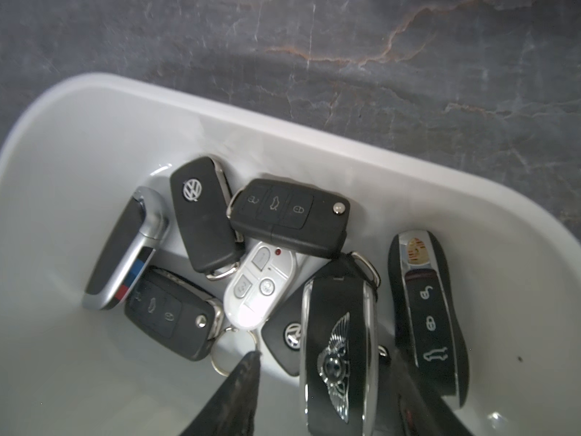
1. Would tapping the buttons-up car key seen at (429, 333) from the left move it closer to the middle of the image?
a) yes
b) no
b
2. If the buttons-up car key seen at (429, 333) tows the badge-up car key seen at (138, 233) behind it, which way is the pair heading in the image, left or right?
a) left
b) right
b
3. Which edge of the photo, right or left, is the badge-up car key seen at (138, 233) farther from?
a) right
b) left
a
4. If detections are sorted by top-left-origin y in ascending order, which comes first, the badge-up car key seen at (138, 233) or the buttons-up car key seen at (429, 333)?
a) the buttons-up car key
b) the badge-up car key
b
